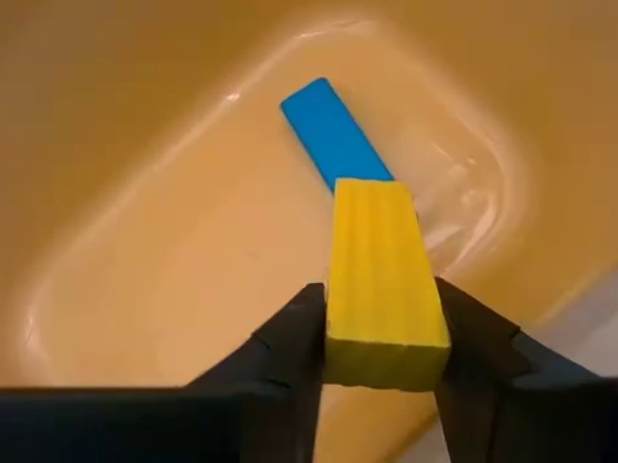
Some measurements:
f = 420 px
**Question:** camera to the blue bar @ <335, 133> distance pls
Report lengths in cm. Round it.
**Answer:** I'd estimate 17 cm.

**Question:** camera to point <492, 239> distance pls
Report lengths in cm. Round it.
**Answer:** I'd estimate 17 cm.

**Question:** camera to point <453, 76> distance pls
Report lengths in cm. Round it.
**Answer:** I'd estimate 18 cm.

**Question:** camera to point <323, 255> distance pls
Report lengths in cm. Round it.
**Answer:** I'd estimate 18 cm.

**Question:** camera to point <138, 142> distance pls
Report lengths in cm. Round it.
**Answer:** I'd estimate 20 cm.

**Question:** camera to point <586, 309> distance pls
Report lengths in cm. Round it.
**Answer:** I'd estimate 16 cm.

